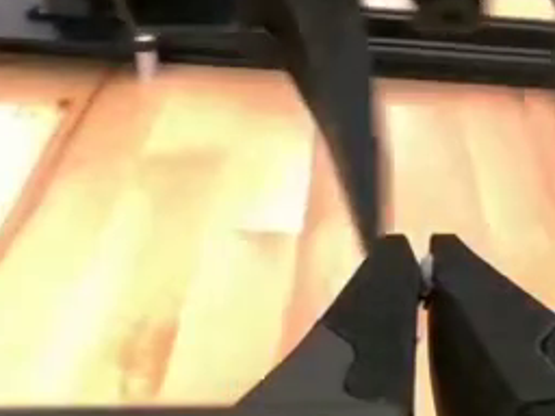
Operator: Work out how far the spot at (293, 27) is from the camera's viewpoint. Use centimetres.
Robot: roughly 14.0 cm
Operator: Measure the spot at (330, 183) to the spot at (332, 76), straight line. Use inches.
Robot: roughly 9.6 in
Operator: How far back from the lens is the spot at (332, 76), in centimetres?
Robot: roughly 13.5 cm
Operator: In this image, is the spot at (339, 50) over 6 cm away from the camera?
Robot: yes
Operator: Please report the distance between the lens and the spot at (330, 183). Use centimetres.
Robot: roughly 37.8 cm
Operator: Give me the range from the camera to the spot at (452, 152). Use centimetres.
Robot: roughly 40.2 cm
